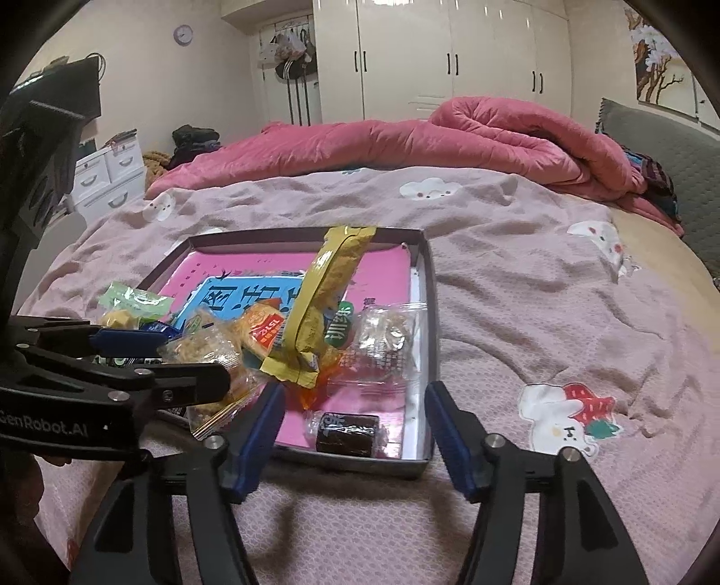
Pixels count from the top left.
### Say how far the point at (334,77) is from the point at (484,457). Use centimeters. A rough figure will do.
277 centimeters

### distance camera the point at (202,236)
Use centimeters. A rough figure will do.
31 centimeters

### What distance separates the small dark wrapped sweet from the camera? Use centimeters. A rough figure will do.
12 centimeters

